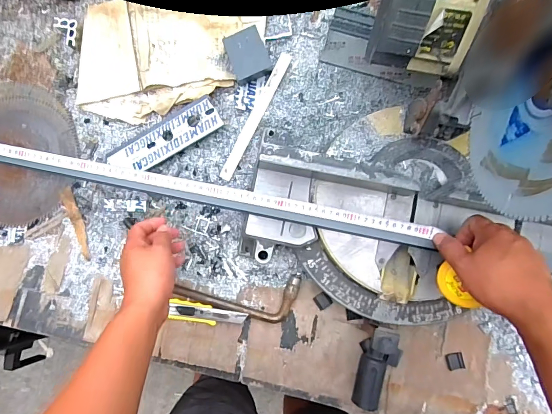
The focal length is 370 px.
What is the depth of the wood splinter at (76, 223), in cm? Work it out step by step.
Endpoints: (63, 190), (90, 258)
Actual size ≈ 13.1 cm
Size in pixels = sqrt((90 - 63)^2 + (258 - 190)^2) = 73 px
Depth = focal length * actual size / size in pixels = 370 * 13.1 / 73 = 66.4 cm
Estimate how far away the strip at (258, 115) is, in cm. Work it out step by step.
Endpoints: (288, 54), (223, 179)
Actual size ≈ 24.8 cm
Size in pixels = sqrt((288 - 223)^2 + (179 - 54)^2) = 141 px
Depth = focal length * actual size / size in pixels = 370 * 24.8 / 141 = 65.1 cm
